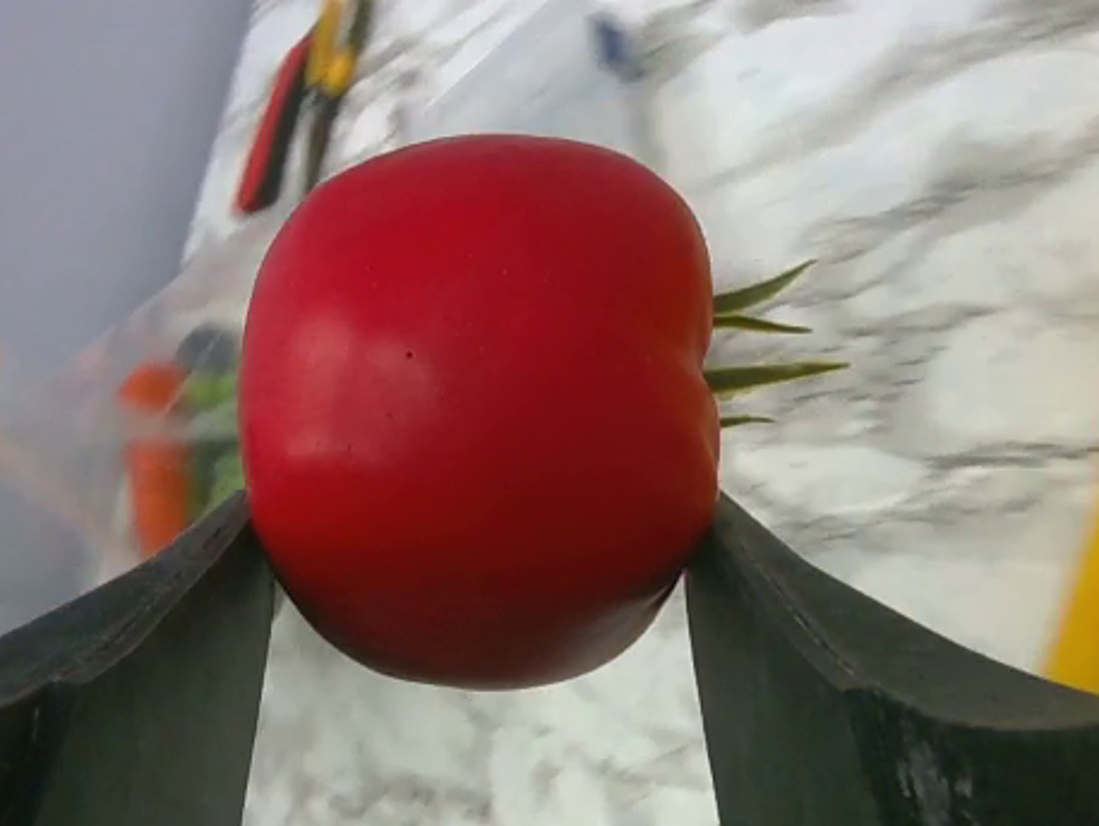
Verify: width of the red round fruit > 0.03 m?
yes
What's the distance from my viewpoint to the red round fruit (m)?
0.108 m
